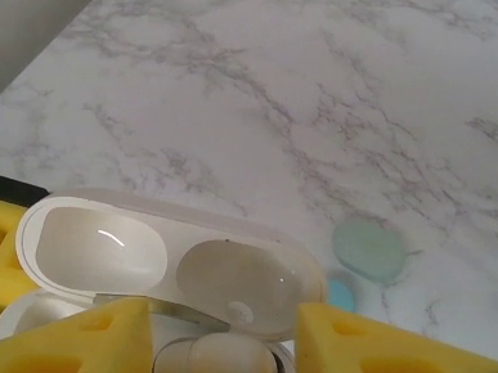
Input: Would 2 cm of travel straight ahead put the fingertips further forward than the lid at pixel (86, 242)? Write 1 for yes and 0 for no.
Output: 1
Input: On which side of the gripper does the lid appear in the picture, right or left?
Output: left
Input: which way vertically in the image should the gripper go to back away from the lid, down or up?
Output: down
